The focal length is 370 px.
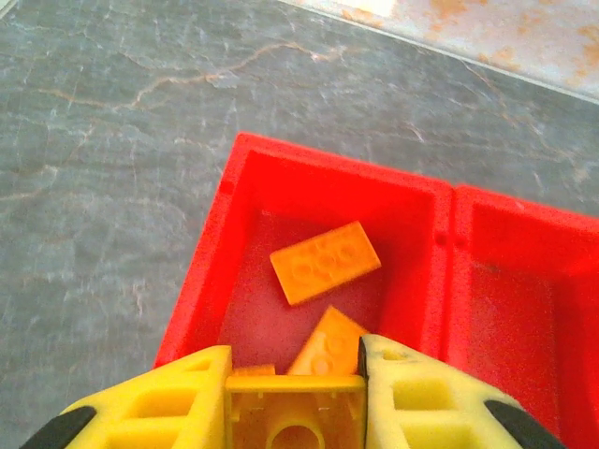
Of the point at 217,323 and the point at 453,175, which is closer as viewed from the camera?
the point at 217,323

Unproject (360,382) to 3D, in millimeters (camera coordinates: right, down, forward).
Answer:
(13, 31, 73)

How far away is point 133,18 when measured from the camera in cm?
33.0

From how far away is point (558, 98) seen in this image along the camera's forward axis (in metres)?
0.334

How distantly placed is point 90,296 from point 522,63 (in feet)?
1.385

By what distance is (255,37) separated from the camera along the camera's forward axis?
0.333 m

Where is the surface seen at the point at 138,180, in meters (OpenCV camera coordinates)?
(-0.115, -0.033, 0.270)

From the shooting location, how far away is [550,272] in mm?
247

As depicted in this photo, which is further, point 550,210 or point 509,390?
point 509,390

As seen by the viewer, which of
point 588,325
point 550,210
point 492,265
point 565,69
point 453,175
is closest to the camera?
point 550,210

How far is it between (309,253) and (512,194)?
7.14 inches

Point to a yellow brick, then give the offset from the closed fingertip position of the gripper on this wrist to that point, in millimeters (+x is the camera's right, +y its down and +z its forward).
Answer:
(295,412), offset (-1, 6, -13)

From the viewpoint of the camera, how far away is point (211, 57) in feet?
1.048

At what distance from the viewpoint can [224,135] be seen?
29.0 cm

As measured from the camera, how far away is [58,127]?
28.1cm

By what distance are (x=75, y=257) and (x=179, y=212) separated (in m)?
0.074

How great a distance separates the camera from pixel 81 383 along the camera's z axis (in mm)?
217

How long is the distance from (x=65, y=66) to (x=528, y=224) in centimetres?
36.0
